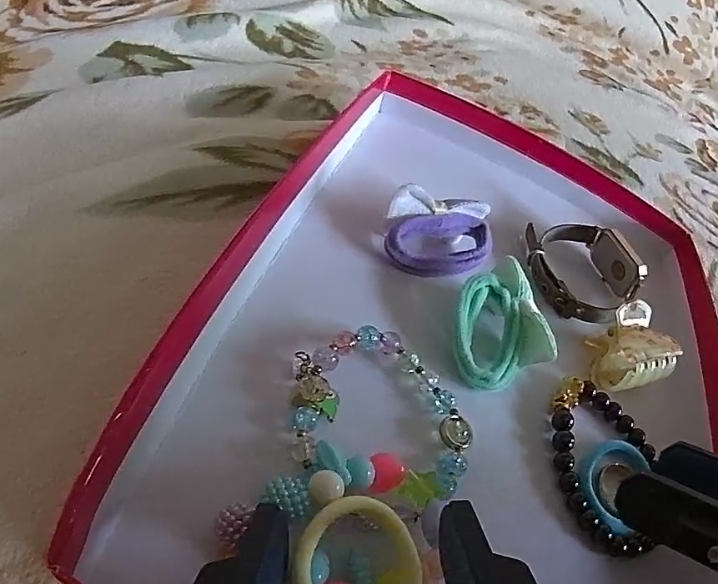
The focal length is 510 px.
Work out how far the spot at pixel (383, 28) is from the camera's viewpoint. 0.400 metres
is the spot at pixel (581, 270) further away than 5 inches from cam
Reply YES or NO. YES
